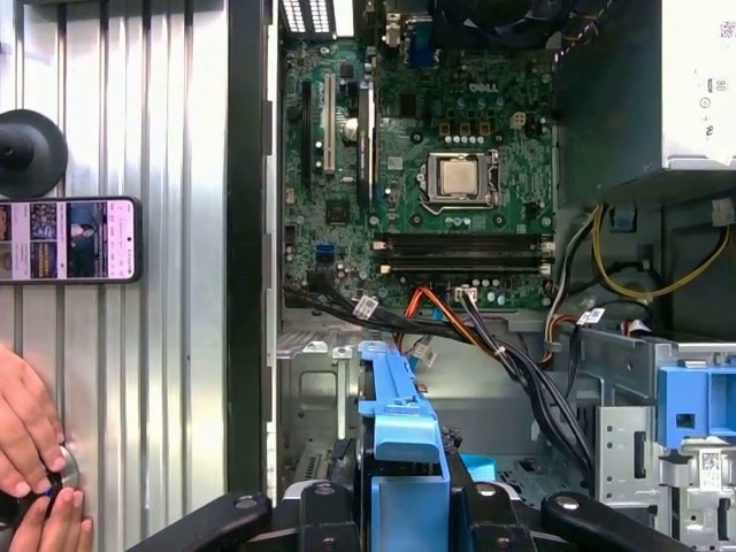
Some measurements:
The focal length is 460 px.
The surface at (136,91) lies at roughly 16.8 inches from the camera.
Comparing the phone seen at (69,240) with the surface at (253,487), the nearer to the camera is the surface at (253,487).
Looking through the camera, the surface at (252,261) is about 10.0 inches away.
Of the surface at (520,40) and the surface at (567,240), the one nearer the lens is the surface at (520,40).
